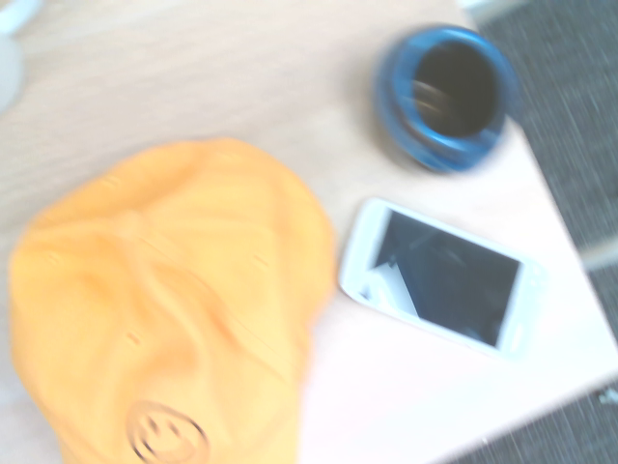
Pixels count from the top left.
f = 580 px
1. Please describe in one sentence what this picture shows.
The picture is a blurry, bright view from above of a light wooden table holding an orange cap with a smiley face on it, a white smartphone and a blue cup-like container with a dark interior.
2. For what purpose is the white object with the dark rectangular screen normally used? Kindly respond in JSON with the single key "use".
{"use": "making calls, sending messages and running applications"}
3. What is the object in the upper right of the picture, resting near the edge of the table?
A blue, rounded cup-like container
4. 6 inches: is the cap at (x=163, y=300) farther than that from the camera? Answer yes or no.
Yes
